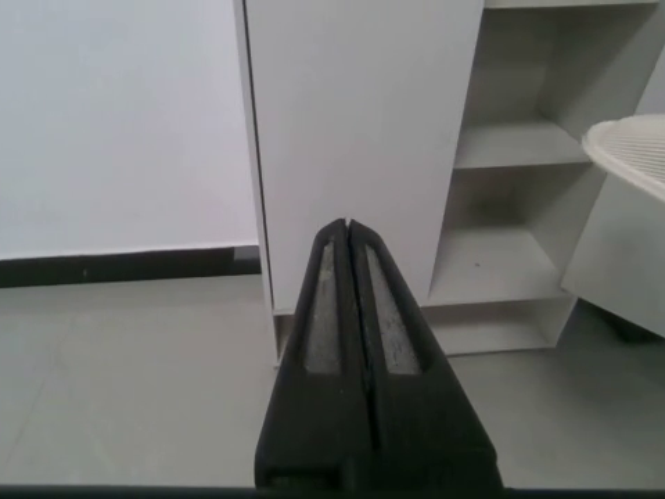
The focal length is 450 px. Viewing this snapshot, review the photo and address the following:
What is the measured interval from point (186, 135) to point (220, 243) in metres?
0.249

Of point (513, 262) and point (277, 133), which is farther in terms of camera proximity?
point (513, 262)

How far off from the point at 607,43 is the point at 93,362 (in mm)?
1019

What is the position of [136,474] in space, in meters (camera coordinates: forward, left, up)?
(0.689, 0.310, -0.356)

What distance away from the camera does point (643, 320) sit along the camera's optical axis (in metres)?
0.735

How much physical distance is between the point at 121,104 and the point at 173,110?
0.304 feet

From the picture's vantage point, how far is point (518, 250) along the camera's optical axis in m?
0.861

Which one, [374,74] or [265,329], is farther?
[265,329]

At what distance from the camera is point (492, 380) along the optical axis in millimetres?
855

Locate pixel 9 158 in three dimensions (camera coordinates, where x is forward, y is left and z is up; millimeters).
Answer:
(818, 612, 172)

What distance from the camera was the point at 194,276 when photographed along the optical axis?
100.9 cm

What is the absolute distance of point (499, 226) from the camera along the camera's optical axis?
35.59 inches

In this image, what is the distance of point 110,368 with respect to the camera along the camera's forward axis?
83.3 centimetres

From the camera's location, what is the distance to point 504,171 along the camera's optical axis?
94.3 centimetres

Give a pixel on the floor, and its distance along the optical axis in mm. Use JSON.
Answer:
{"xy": [76, 374], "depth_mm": 820}

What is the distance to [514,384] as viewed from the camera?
851 mm

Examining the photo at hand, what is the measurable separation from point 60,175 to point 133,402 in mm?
457
